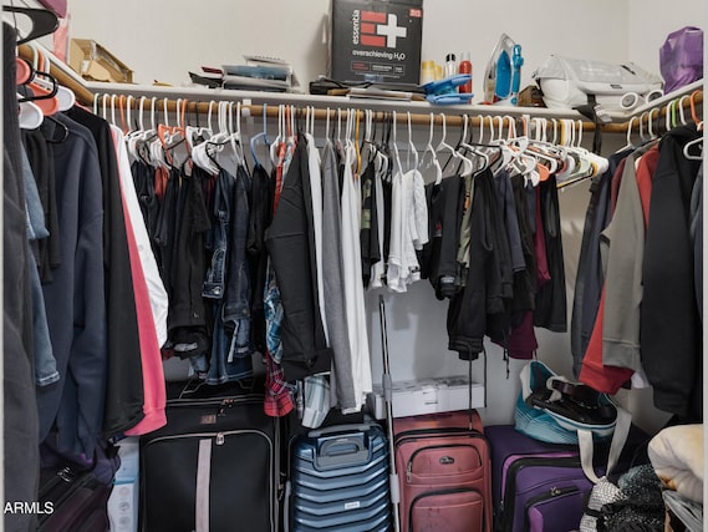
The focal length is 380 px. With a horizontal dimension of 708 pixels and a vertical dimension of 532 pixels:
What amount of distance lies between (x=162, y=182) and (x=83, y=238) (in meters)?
0.47

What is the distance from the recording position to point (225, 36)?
5.47 feet

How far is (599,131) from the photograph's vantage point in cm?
144

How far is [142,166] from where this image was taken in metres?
1.20

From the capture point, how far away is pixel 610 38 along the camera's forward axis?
6.12 ft

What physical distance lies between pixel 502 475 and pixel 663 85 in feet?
5.33

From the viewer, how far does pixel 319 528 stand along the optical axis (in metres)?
1.41

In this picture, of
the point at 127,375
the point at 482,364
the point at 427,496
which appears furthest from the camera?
the point at 482,364

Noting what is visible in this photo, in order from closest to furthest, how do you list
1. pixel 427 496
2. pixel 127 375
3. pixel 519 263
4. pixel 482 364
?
pixel 127 375
pixel 519 263
pixel 427 496
pixel 482 364

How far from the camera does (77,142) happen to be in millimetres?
825

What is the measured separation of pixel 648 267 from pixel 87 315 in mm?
1322

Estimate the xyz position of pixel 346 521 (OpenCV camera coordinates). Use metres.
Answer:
(-0.03, 0.94, 1.42)

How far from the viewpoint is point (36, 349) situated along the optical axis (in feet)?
2.21

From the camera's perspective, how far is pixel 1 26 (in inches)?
18.3

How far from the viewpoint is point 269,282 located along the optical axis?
118 centimetres

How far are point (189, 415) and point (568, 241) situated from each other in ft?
5.98

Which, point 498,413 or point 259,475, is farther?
point 498,413

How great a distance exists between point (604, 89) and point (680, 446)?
1.33m

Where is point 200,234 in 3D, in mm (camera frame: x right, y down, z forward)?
(-471, -96, 1190)

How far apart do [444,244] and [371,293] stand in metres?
0.54

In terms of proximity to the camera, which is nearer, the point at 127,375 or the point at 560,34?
the point at 127,375

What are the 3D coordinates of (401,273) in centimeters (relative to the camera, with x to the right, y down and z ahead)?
(16, 2, 125)

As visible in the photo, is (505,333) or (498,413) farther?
(498,413)
